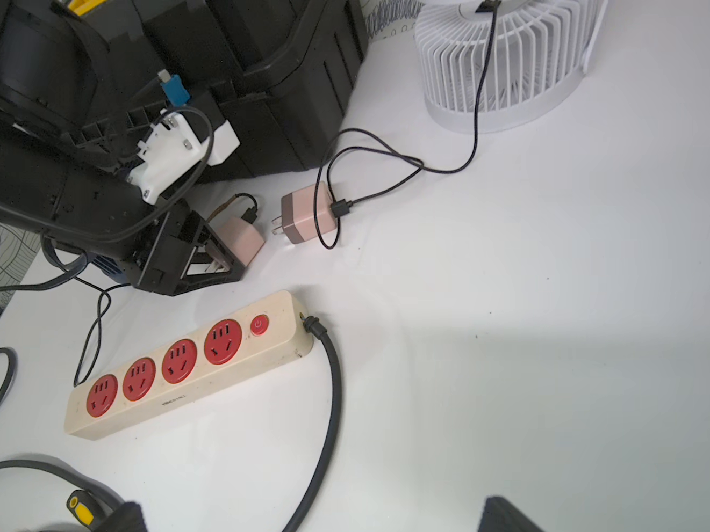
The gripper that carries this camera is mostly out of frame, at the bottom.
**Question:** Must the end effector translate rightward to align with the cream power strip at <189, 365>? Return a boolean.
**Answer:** False

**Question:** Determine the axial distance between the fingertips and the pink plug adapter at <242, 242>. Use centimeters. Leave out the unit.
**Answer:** 29.1

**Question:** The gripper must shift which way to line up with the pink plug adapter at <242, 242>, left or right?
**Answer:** left

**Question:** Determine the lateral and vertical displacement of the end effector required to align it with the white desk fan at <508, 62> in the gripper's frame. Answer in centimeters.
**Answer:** right by 14.5; up by 12.6

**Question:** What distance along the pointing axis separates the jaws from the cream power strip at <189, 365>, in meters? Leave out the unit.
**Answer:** 0.191

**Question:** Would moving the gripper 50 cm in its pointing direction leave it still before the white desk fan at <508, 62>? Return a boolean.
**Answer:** False

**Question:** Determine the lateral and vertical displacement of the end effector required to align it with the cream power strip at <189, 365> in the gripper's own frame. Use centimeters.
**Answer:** left by 10.3; down by 8.2

